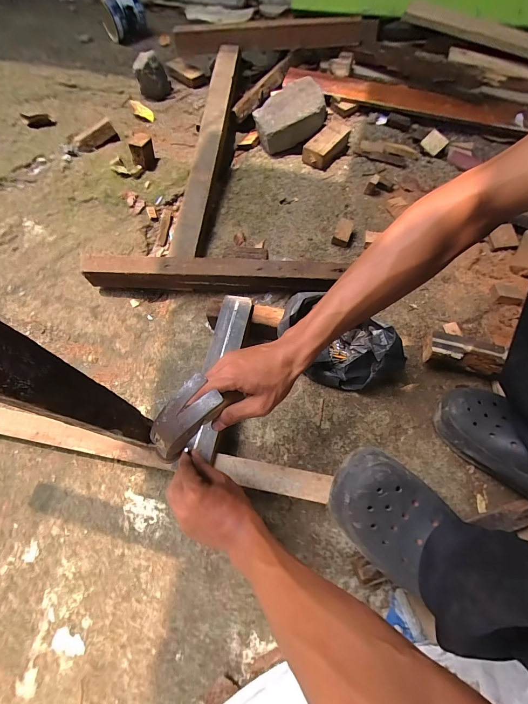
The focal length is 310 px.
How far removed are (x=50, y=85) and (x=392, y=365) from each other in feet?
4.314

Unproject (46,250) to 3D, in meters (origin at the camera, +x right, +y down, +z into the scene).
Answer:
(-0.494, -0.231, 0.709)

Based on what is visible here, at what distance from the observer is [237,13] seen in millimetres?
1180

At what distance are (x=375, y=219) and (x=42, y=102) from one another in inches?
39.82

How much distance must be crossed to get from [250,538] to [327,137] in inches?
37.48

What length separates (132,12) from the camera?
0.948 metres

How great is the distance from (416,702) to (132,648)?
424mm

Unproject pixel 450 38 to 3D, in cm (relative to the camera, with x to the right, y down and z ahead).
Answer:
(58.5, -98.4, 94.8)

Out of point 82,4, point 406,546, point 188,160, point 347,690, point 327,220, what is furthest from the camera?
point 82,4

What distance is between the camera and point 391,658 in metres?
0.189

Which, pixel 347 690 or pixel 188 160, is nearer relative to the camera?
pixel 347 690

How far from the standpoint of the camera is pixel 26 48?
3.460 ft

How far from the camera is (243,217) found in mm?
755

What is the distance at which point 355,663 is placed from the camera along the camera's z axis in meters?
0.188

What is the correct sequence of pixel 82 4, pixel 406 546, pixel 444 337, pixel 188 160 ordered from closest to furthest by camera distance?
pixel 406 546 < pixel 444 337 < pixel 188 160 < pixel 82 4

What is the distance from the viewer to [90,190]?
2.628 ft

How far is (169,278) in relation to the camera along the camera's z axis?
61.2 cm

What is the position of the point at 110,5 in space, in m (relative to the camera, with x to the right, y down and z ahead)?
(-0.458, -1.036, 0.925)

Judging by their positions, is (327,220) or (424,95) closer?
(327,220)

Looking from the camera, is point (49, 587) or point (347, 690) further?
point (49, 587)

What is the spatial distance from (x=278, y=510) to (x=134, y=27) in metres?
1.477

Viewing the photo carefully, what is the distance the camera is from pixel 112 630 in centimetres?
43.3

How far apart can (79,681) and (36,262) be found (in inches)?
29.14
